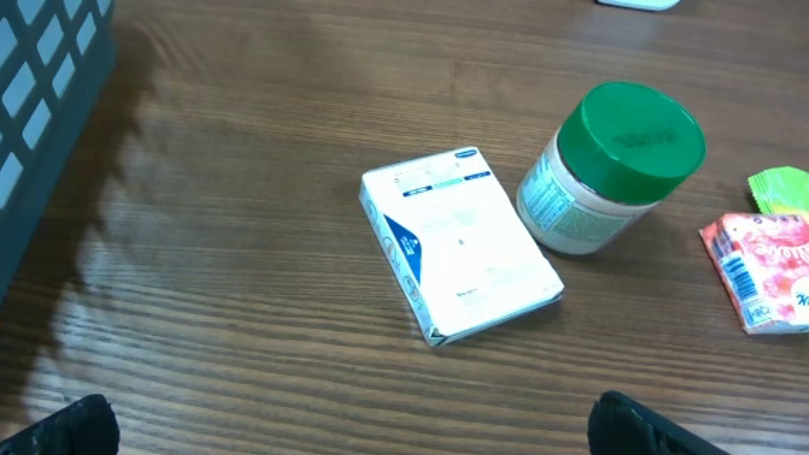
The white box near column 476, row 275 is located 17 centimetres from the end effector's fingertips.
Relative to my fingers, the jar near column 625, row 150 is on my right.
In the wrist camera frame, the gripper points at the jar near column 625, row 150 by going up.
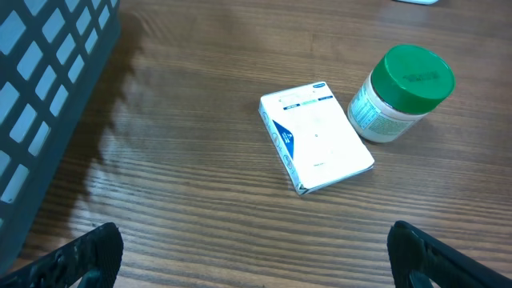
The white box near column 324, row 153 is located 17 centimetres from the end effector's fingertips.
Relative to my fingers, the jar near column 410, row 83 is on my right.
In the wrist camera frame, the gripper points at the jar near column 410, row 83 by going up.
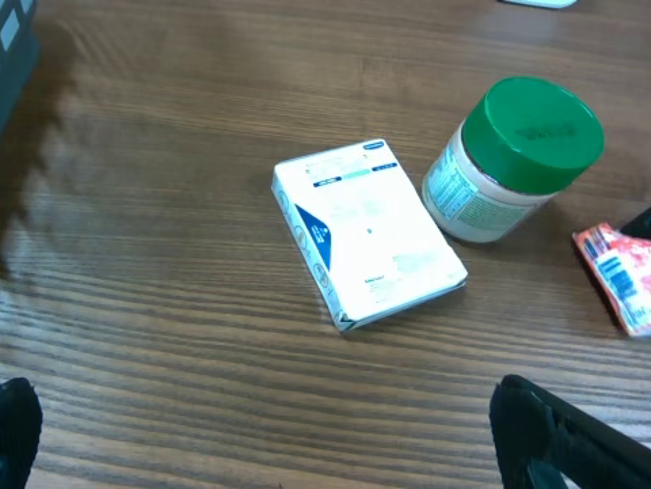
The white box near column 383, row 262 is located 17 centimetres from the end effector's fingertips.
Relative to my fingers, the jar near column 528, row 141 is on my right.
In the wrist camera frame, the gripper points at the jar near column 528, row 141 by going up.
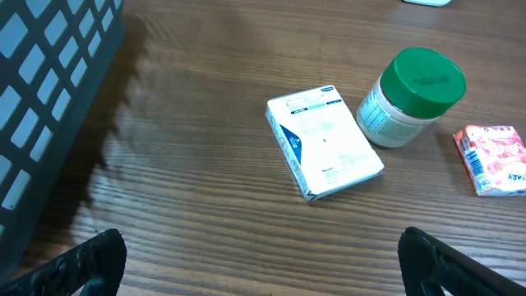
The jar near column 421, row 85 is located 21 centimetres from the end effector's fingertips.
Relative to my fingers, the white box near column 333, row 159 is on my right.
